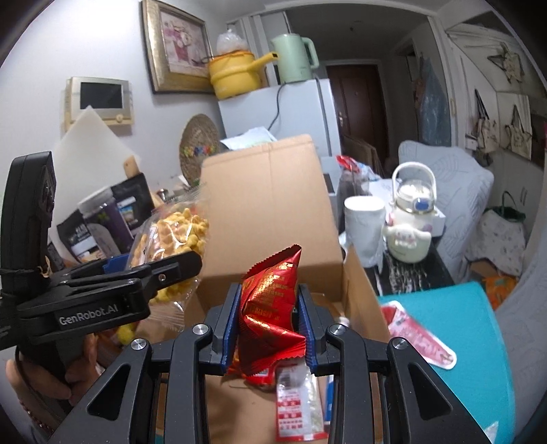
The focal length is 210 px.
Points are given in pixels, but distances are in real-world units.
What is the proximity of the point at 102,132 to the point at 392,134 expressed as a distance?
360.8cm

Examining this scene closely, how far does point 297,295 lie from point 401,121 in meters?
3.328

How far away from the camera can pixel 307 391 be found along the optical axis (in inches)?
7.61

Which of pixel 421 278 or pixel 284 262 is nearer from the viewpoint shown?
pixel 284 262

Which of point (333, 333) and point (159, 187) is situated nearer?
point (333, 333)

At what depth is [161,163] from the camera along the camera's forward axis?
24.35 inches

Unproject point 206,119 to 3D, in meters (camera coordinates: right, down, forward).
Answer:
(-0.195, -0.353, 0.568)

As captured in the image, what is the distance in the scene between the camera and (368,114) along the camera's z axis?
9.213ft

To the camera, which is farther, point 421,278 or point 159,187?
point 159,187

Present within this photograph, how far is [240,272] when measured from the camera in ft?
0.957

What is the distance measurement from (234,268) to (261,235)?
0.205ft

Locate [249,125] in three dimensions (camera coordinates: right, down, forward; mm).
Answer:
(-83, -467, 828)

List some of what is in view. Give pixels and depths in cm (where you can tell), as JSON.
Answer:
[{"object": "open cardboard box", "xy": [266, 211], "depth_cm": 32.0}, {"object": "red snack packet", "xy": [270, 307], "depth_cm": 9.6}, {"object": "teal tabletop", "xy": [454, 324]}]

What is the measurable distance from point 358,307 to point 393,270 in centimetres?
20.8

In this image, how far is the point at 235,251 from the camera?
0.306 metres

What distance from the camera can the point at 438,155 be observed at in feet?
1.488

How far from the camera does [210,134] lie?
61.3 cm

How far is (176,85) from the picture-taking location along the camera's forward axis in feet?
1.914
